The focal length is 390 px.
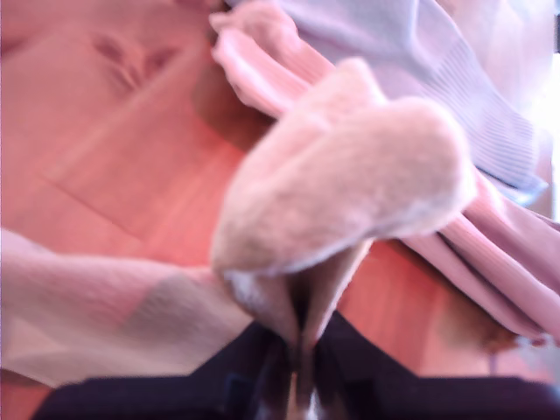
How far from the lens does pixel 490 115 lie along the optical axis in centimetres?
28.0

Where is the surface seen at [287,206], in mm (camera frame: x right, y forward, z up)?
(0, 76, 2)

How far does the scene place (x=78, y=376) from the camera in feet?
0.451

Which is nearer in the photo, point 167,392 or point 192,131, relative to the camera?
point 167,392

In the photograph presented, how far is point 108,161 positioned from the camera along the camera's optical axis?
0.554 ft

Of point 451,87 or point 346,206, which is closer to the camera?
point 346,206

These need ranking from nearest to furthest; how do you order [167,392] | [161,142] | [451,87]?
[167,392]
[161,142]
[451,87]

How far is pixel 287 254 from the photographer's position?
0.076 metres

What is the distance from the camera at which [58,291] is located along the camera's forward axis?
0.446 ft

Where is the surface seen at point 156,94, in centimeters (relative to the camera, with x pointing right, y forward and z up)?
(-6.3, 19.1, 5.8)

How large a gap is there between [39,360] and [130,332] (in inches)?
1.16

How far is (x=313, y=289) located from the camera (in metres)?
0.097

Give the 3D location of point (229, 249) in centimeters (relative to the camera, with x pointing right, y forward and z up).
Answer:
(-1.1, 7.9, -0.7)

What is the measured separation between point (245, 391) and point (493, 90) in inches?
11.70

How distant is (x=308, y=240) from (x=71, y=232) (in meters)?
0.115

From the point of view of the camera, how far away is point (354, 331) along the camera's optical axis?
0.099 meters

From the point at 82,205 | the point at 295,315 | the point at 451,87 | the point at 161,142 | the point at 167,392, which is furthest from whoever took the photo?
the point at 451,87

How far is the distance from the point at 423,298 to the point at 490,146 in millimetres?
131

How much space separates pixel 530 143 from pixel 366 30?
0.466 feet

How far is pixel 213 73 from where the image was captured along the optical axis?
21.0 centimetres

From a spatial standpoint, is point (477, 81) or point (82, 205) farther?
point (477, 81)

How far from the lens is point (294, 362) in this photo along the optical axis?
0.097 meters

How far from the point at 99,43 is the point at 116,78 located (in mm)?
22
